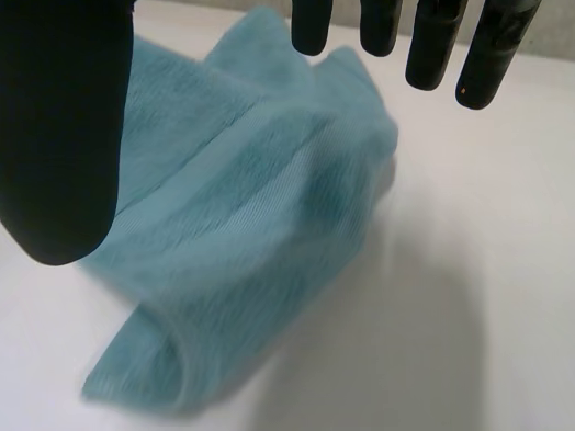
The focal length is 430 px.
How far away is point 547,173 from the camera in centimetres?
42.5

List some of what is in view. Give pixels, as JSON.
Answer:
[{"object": "towel", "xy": [247, 219]}]

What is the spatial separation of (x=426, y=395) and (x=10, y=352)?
0.280m

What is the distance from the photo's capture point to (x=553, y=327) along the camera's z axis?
1.021ft

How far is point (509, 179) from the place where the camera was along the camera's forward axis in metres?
0.420

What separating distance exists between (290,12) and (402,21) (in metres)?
0.185

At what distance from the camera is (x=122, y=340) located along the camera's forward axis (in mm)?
301

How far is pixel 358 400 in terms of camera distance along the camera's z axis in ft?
0.908

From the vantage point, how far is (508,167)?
43.2 centimetres

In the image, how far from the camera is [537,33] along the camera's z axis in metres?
0.602

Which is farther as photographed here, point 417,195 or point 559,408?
point 417,195

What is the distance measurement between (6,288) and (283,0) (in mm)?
585

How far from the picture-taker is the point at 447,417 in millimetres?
270

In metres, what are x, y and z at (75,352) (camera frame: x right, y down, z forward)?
(-0.144, 0.093, 0.300)

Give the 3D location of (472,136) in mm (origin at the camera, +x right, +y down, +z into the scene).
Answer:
(204, -87, 467)

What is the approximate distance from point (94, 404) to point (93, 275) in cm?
10.2
